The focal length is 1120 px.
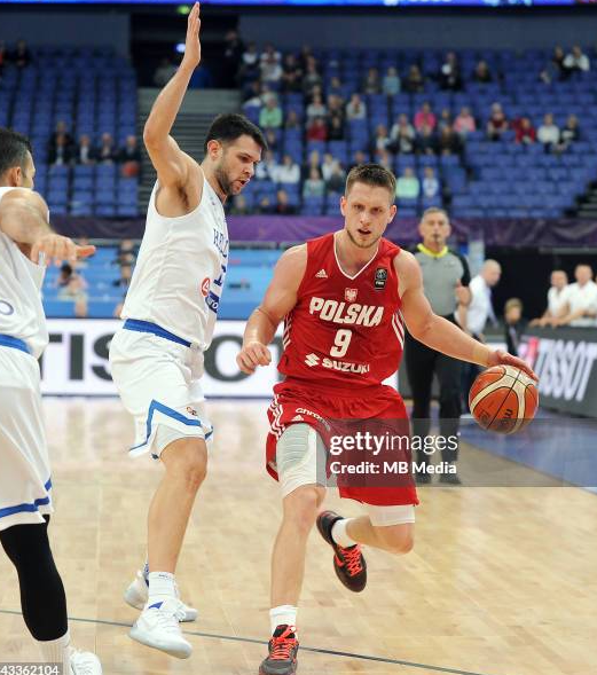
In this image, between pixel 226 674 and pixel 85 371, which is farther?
pixel 85 371

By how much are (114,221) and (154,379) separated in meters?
14.2

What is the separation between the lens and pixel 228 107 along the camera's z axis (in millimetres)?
25408

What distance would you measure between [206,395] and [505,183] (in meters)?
9.10

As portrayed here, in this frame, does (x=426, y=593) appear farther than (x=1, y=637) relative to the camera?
Yes

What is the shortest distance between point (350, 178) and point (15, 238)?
5.70 ft

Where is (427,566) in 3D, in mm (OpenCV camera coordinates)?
(654, 1157, 5661)

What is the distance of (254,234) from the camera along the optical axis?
1829cm

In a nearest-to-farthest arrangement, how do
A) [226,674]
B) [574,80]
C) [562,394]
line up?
[226,674], [562,394], [574,80]

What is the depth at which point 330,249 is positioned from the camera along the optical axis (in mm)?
4609

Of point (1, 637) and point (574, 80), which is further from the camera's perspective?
point (574, 80)

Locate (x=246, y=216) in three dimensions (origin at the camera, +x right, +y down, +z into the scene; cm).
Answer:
(-85, -200, 1842)

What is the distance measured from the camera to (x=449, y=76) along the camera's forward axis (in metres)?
24.3

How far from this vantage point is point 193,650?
417 cm

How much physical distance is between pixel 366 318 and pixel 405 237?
45.7ft

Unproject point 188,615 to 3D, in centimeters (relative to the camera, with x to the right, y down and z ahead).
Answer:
(-45, 114, 457)

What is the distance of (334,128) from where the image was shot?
22372 mm

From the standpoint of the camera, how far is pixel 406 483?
458 cm

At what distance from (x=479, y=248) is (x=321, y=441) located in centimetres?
1466

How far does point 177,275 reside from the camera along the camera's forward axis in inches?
177

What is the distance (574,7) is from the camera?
2509cm

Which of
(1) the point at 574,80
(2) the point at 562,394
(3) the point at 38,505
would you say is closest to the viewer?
(3) the point at 38,505

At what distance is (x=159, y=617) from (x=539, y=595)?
198 centimetres
